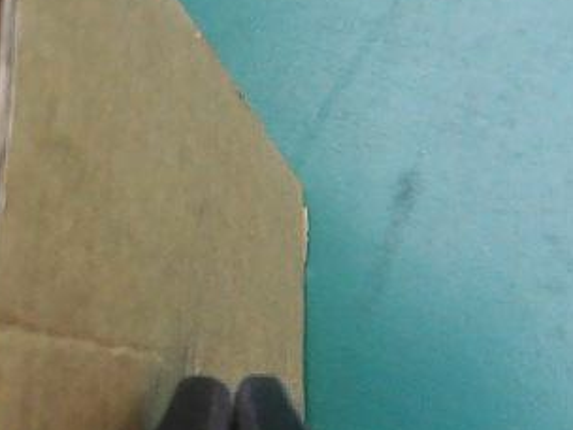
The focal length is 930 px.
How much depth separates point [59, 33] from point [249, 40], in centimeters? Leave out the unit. 17.2
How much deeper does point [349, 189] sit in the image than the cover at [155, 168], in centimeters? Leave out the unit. 13.2
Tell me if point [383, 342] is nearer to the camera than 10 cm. No.
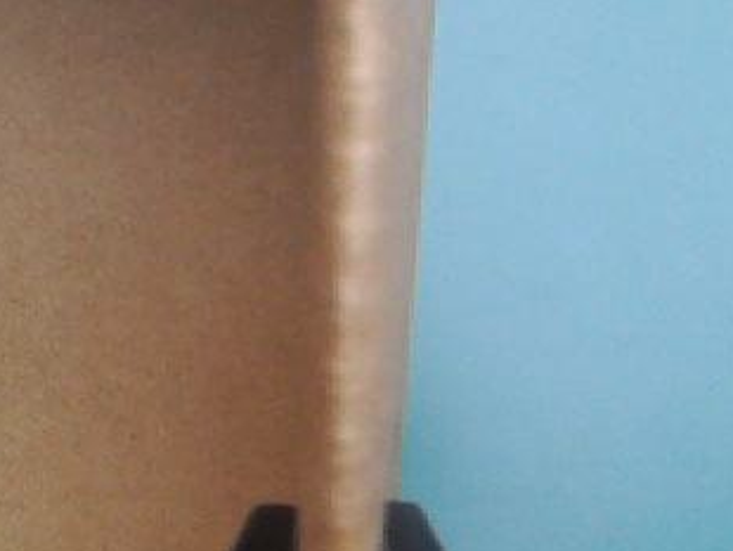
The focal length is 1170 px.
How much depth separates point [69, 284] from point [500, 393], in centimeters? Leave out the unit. 10.5
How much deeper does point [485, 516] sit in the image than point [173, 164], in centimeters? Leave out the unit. 10.8
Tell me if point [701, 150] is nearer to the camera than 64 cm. Yes.
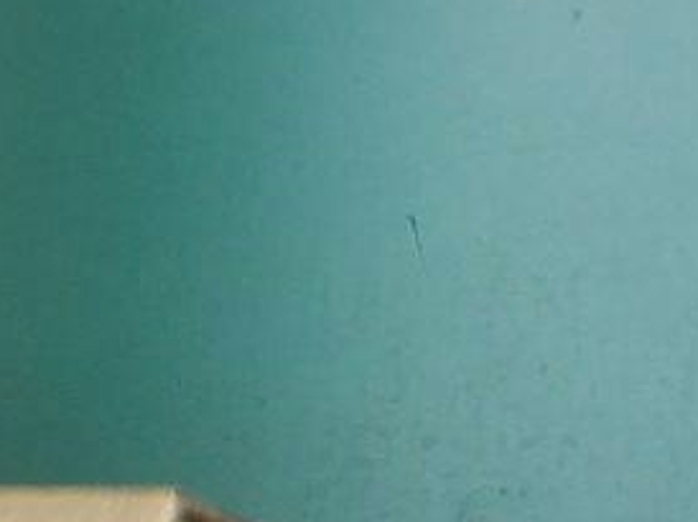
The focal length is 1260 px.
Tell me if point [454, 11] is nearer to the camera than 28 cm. No.
